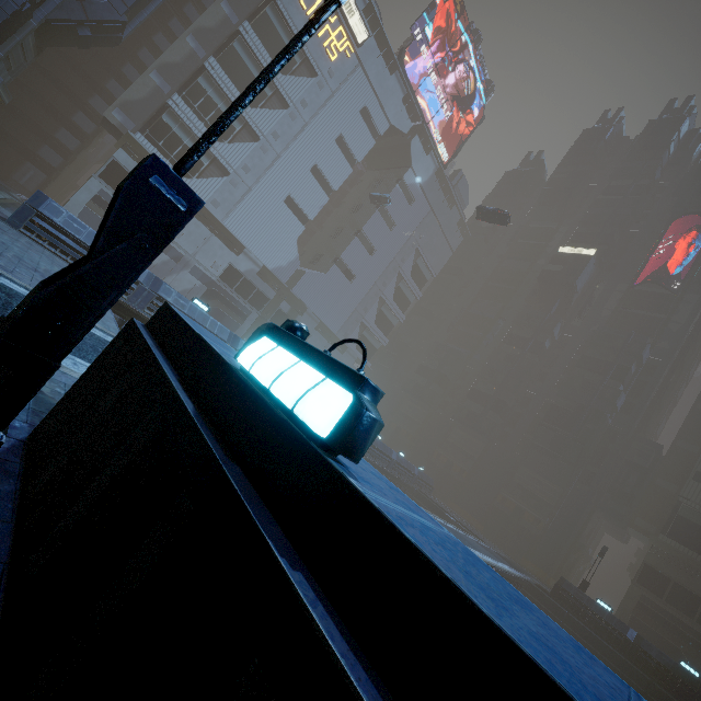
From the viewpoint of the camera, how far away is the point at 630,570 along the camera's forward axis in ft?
206

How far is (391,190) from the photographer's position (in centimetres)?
5947

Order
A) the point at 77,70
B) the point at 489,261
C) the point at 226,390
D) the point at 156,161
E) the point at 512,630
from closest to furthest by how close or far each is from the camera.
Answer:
the point at 512,630 → the point at 226,390 → the point at 156,161 → the point at 77,70 → the point at 489,261

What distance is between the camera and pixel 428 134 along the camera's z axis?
59625 millimetres

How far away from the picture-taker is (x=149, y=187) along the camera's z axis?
3143 mm

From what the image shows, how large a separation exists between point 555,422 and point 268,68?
188ft

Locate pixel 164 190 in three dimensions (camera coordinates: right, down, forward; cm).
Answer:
(-170, -147, 321)

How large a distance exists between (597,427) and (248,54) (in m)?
64.3

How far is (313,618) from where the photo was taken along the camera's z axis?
43.7 inches

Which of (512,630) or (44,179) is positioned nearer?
(512,630)

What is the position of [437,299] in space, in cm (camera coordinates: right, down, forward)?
(1873, -1095, 7538)

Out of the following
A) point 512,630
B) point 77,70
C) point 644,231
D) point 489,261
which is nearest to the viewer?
point 512,630

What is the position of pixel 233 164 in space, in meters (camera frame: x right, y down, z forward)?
(-14.48, -23.04, 43.50)

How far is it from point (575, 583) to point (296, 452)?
7422 cm

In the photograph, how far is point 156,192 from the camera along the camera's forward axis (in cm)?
318

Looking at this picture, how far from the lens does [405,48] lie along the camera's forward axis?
52688mm

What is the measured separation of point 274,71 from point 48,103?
198 ft

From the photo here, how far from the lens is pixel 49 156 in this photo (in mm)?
43688

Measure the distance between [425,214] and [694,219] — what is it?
42.7 m

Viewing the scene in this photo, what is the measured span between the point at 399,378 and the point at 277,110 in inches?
2013

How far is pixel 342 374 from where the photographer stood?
186 centimetres

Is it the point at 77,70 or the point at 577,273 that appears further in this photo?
the point at 577,273

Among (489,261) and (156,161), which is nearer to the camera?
(156,161)
